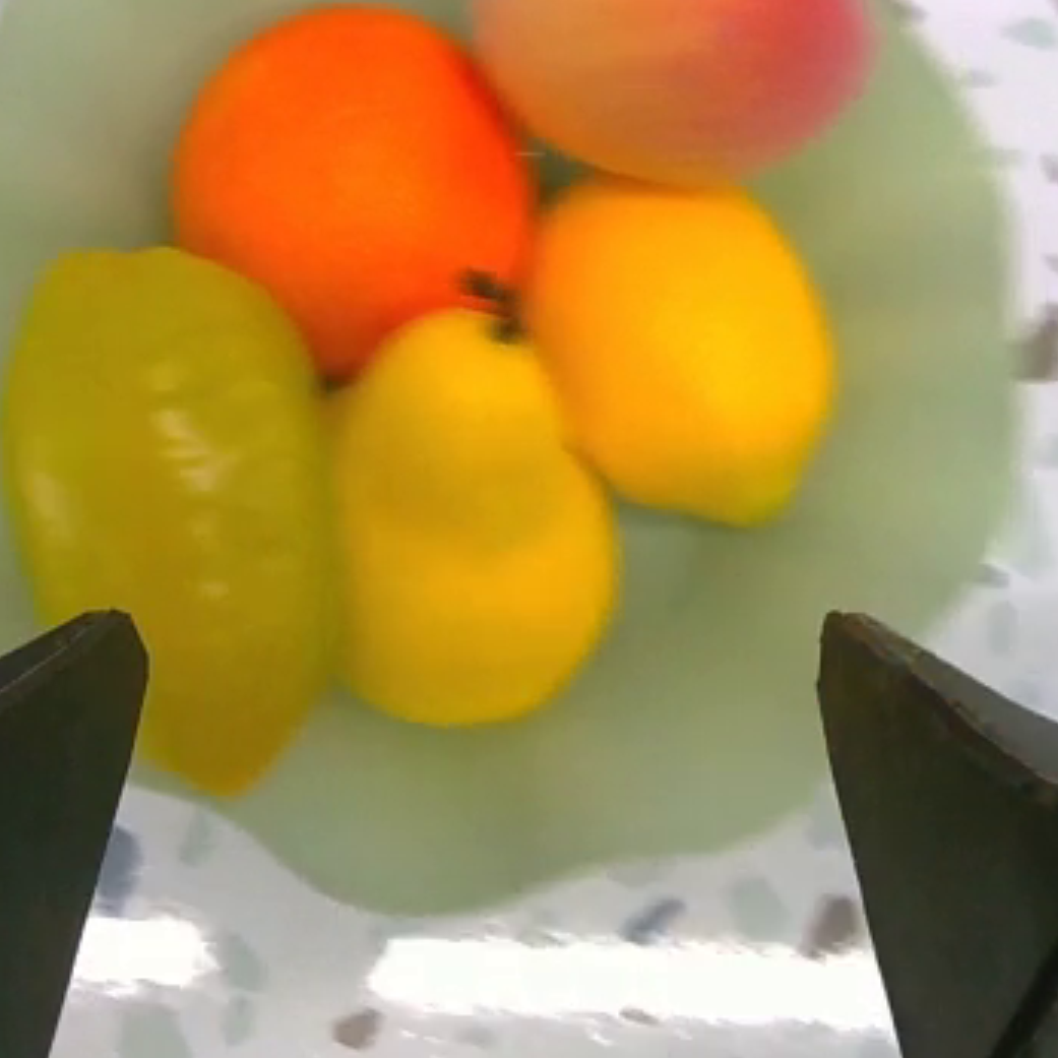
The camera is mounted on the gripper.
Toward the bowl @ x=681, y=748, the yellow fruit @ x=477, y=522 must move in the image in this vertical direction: down.
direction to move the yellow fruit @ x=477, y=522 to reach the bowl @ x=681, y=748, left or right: right
